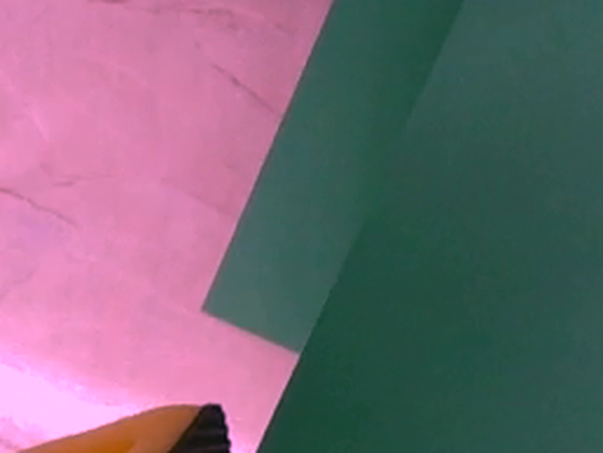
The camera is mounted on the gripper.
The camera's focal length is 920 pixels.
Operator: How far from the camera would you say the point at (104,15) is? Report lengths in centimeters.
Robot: approximately 15.1cm
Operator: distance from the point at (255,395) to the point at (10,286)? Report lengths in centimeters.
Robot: approximately 4.3cm
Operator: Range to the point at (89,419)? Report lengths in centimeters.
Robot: approximately 15.9cm
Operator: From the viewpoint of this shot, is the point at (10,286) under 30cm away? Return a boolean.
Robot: true
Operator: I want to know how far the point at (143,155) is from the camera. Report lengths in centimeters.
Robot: approximately 15.2cm
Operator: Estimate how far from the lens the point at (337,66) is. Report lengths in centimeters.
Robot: approximately 14.5cm
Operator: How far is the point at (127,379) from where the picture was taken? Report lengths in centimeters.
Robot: approximately 15.8cm
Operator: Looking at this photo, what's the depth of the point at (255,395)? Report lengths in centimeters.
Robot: approximately 15.4cm
